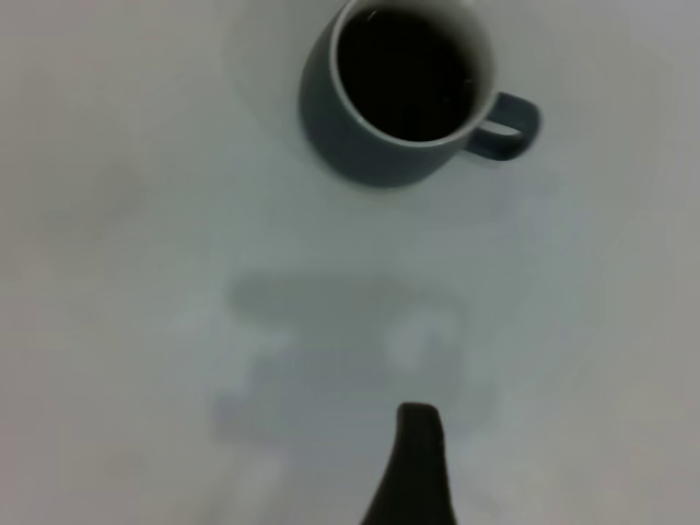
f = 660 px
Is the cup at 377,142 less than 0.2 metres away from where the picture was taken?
no
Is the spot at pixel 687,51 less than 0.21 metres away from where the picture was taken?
no
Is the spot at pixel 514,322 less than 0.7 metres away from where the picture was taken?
yes
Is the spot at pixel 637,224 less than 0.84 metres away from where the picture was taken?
yes
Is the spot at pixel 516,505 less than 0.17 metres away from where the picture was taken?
no
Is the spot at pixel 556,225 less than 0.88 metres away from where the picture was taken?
yes
